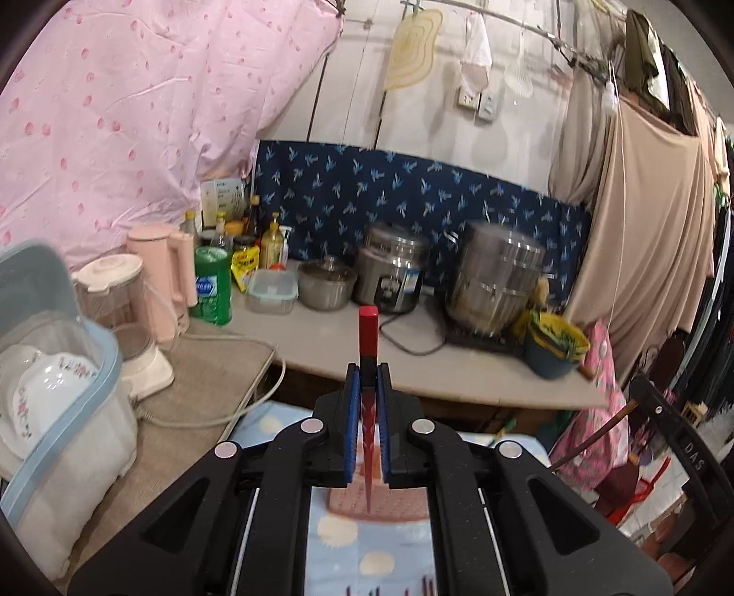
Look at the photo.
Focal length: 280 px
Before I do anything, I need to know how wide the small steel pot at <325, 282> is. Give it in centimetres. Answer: Approx. 17.6 centimetres.
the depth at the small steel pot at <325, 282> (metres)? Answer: Approx. 0.830 metres.
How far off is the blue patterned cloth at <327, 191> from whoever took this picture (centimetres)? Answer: Approx. 106.1 centimetres.
